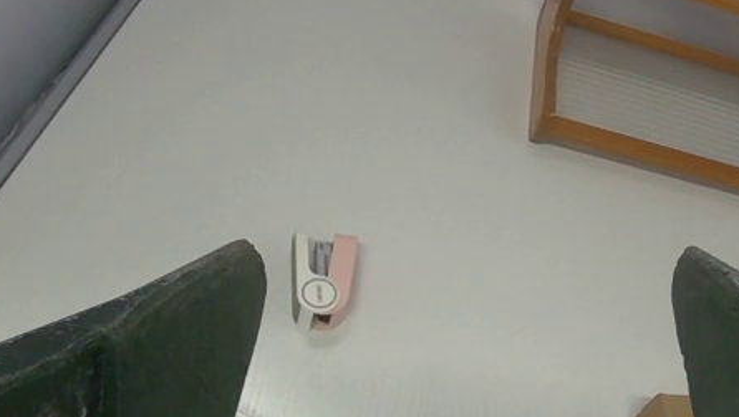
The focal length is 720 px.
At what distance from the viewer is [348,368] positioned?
1.472ft

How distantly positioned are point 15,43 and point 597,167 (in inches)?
17.62

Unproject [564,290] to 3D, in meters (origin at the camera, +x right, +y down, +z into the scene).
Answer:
(0.141, 0.059, 0.505)

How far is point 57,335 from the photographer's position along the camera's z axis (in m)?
0.103

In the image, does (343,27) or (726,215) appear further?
(343,27)

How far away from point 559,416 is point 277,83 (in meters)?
0.334

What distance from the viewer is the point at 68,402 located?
8.9cm

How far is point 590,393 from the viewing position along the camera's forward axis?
45.7 cm

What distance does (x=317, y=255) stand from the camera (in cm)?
47.1

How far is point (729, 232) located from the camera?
1.846 feet

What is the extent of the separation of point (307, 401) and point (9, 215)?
22.1 centimetres

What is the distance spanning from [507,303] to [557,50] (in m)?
0.251

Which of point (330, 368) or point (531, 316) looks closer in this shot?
point (330, 368)

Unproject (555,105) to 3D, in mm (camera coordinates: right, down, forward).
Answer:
(156, -87, 580)

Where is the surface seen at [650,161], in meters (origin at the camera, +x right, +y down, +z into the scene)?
(0.237, -0.039, 0.574)

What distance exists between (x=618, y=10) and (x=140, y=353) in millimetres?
701

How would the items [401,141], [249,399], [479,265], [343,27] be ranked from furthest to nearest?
1. [343,27]
2. [401,141]
3. [479,265]
4. [249,399]

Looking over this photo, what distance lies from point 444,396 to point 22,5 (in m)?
0.398

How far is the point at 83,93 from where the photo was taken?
21.91 inches

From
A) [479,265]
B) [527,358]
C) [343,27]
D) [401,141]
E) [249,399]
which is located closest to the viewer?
[249,399]

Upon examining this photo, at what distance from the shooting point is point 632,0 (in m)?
0.691

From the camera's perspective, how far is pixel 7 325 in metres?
0.440
